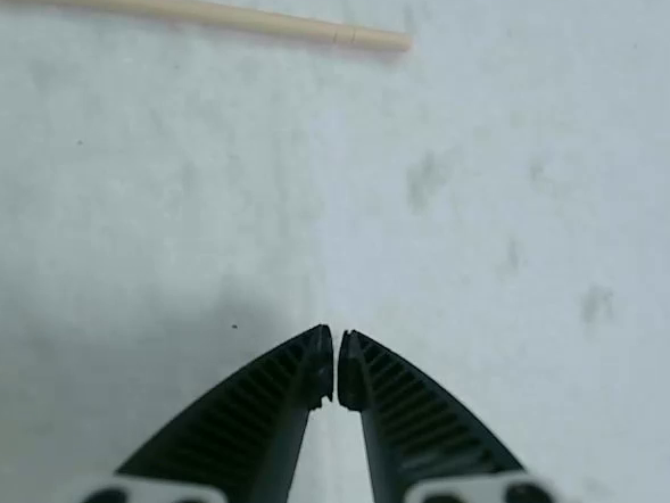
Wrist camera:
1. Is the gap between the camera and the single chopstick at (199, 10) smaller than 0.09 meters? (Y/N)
N
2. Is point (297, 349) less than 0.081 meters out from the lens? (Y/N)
N
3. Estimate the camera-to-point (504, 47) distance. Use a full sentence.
The camera sees point (504, 47) at a depth of 0.183 meters.
